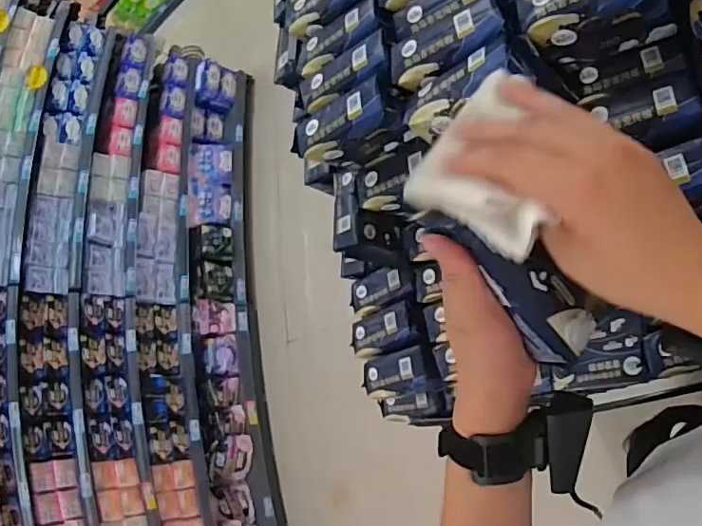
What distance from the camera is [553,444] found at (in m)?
0.361

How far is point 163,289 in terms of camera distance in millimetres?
2497

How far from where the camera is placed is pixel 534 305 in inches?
12.84

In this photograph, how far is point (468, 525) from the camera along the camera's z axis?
36.7 centimetres

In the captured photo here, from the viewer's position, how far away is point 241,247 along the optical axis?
9.259ft

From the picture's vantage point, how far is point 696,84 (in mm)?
426

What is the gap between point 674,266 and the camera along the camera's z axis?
252 millimetres

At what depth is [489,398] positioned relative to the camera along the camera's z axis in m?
0.348

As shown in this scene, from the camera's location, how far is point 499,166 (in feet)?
0.945

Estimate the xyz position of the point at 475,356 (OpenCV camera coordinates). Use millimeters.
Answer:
(74, 56, 340)
